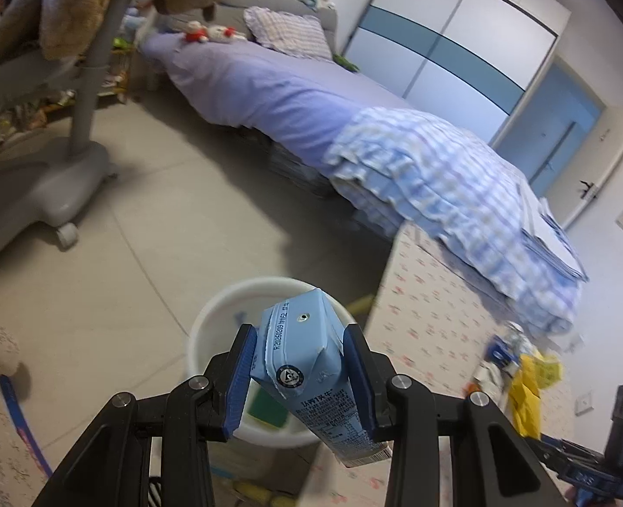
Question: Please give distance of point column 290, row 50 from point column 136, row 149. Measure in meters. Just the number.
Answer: 1.064

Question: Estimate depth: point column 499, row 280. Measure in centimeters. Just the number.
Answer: 45.3

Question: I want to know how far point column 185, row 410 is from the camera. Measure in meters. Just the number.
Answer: 0.058

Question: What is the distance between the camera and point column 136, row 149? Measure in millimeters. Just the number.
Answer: 841

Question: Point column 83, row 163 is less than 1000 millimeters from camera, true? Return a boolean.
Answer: True

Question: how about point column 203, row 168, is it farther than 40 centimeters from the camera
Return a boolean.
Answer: True

